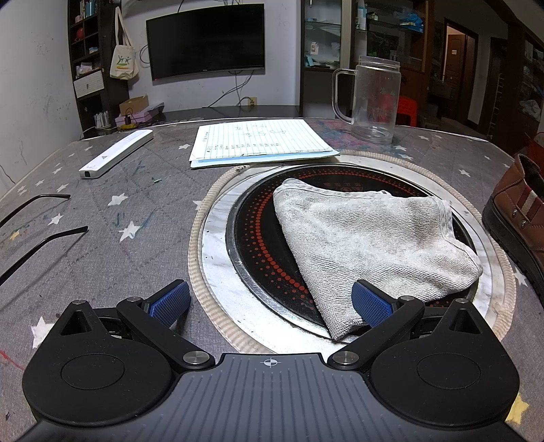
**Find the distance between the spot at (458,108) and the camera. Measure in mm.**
3517 mm

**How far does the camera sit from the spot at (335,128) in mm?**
414 mm

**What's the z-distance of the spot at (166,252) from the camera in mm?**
177 mm

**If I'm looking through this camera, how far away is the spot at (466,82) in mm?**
3065 mm

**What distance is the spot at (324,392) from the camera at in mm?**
44 mm

